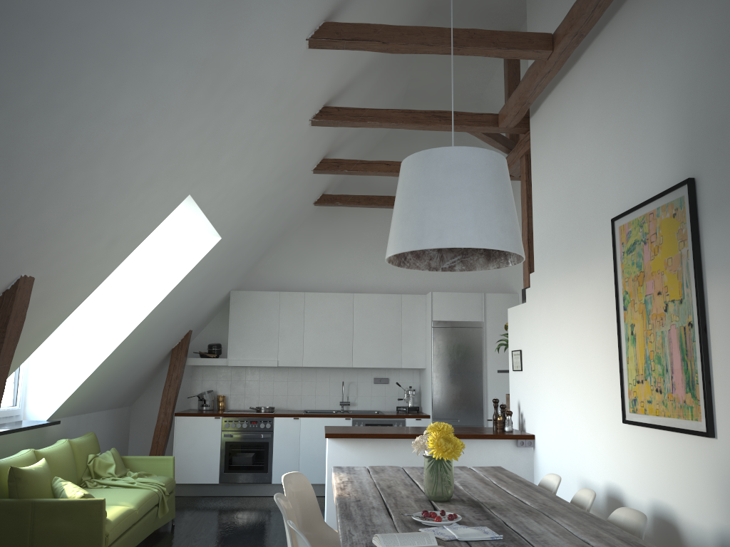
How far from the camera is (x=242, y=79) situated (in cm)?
372

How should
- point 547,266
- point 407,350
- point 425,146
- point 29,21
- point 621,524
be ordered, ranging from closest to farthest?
point 29,21
point 621,524
point 547,266
point 407,350
point 425,146

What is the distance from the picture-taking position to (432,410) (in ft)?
24.1

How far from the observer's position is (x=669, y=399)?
3.09m

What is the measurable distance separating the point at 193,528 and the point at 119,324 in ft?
6.34

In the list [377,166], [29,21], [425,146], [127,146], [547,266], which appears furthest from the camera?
[425,146]

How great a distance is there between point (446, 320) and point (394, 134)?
2759 millimetres

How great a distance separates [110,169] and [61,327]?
113 inches

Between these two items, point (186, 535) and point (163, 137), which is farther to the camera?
point (186, 535)

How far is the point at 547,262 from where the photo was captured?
487cm

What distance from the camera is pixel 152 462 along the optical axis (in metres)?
5.81

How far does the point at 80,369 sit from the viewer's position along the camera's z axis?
216 inches

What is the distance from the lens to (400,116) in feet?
17.7

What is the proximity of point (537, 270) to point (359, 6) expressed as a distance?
243cm

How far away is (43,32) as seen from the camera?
7.11 feet

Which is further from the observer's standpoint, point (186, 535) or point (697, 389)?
point (186, 535)

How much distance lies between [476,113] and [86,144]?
11.5 feet

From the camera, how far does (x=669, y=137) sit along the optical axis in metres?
3.19

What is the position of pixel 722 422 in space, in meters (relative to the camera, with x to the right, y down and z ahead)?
(1.54, 0.64, 2.72)

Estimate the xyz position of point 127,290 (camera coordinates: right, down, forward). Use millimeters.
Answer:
(-2109, 149, 5624)

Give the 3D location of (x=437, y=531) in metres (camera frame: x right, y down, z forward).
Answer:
(0.28, 0.98, 2.41)

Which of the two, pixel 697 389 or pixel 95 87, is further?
pixel 697 389

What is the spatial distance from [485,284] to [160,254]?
438 cm
